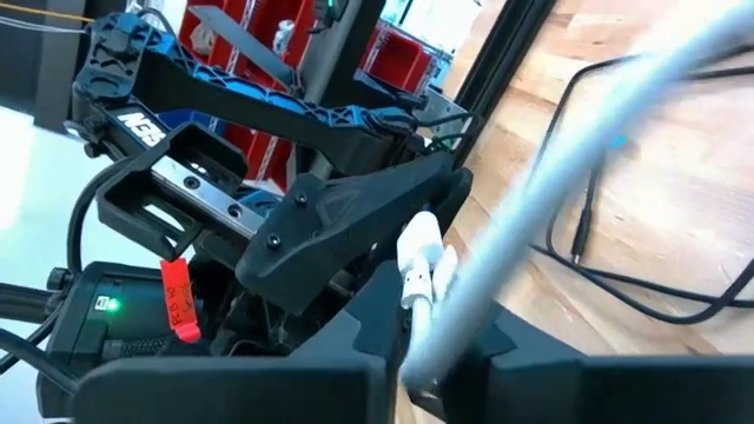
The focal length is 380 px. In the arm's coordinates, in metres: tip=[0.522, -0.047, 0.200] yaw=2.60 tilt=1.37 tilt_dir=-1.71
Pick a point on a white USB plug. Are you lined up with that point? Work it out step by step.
White USB plug: pixel (420, 256)
Where the gripper would land if it went straight down: right of the image
Gap right in the image ≈ 0.009 m, after correcting for the viewing angle (in raw pixels, the point is left of the landing spot)
Gap up in the image ≈ 0.000 m
Image right, in the arm's axes = (cos(yaw), sin(yaw)) = (cos(2.60), sin(2.60)) = (-0.857, 0.516)
Image up, in the arm's axes = (-sin(yaw), cos(yaw)) = (-0.516, -0.857)
Move = gap right · image right + gap up · image up = 0.009 · (-0.857, 0.516) + 0.000 · (-0.516, -0.857) = (-0.008, 0.005) m
Target = tip + move = (0.522, -0.047) + (-0.008, 0.005) = (0.514, -0.042) m
Distance to move = √((-0.008)² + 0.005²) = 0.009 m
Lined up (within 0.02 m)? 0.009 < 0.02, so yes
